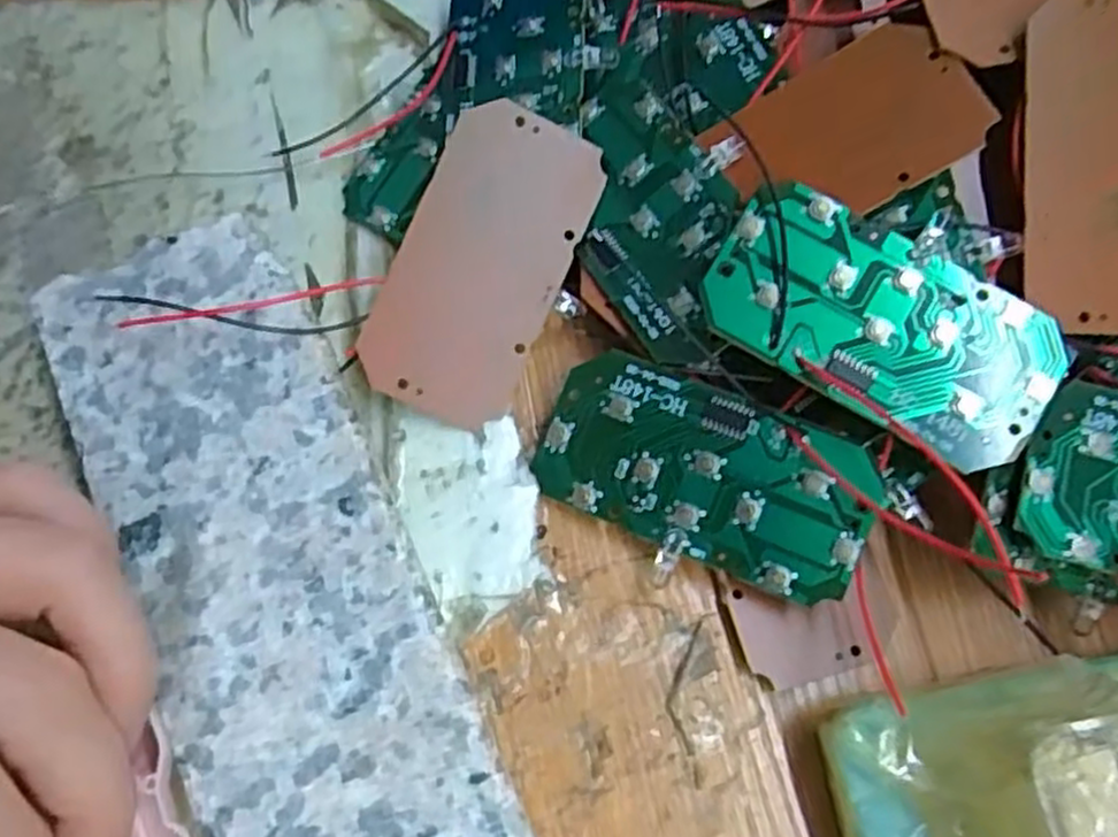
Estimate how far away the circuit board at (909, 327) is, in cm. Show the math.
Opposite edges: (727, 239), (1043, 415)
Real span ~ 7.7 cm
Apparent span = sqrt((1043 - 727)**2 + (415 - 239)**2) = 362 px
Focal length ~ 850 px
Depth = focal length * real span / apparent span = 850 * 7.7 / 362 = 18.1 cm
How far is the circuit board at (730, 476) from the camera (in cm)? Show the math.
Opposite edges: (553, 405), (866, 540)
Real span ~ 7.7 cm
Apparent span = sqrt((866 - 553)**2 + (540 - 405)**2) = 341 px
Depth = focal length * real span / apparent span = 850 * 7.7 / 341 = 19.2 cm
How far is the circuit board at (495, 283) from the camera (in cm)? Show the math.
Opposite edges: (545, 120), (415, 411)
Real span ~ 7.5 cm
Apparent span = sqrt((545 - 415)**2 + (411 - 120)**2) = 319 px
Depth = focal length * real span / apparent span = 850 * 7.5 / 319 = 20.0 cm
